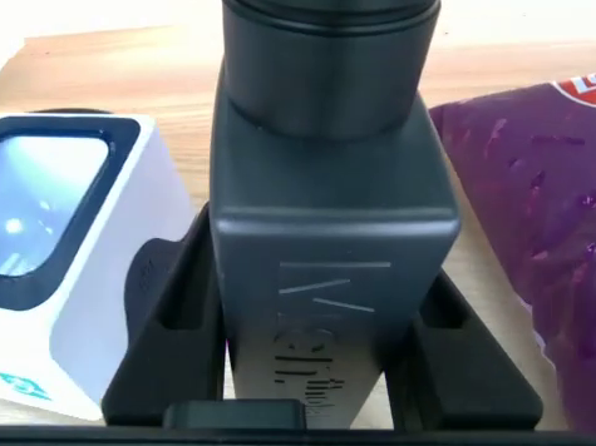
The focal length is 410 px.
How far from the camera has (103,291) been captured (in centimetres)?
13.8

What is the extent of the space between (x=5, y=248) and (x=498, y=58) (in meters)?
0.34

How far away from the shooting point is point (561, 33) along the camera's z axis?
34.0 cm

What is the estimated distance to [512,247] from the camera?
0.560ft

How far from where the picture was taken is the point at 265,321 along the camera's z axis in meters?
0.08

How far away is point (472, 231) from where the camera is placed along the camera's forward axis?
0.21 metres

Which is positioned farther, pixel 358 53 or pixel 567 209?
pixel 567 209

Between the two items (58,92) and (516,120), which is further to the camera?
(58,92)

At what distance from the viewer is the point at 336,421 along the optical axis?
119 millimetres

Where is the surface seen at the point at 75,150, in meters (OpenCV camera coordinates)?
(-0.095, -0.031, 0.171)

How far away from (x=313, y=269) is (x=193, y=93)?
29.5cm

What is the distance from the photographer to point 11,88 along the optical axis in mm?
362

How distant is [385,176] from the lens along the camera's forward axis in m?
0.06

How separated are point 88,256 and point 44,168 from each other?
63 mm

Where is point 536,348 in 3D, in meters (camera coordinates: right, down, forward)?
(0.093, 0.049, 0.168)

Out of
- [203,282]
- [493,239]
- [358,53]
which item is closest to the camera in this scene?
[358,53]

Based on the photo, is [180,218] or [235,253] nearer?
[235,253]

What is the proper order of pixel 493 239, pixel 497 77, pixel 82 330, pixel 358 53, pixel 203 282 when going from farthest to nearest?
pixel 497 77 > pixel 493 239 > pixel 82 330 > pixel 203 282 > pixel 358 53

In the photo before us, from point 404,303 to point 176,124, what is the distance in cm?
26.2

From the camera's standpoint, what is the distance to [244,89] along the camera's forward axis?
65 mm

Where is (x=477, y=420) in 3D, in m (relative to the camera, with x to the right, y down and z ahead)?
(0.028, 0.031, 0.067)

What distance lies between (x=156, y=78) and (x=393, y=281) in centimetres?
34.2

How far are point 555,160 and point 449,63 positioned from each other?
0.18 metres
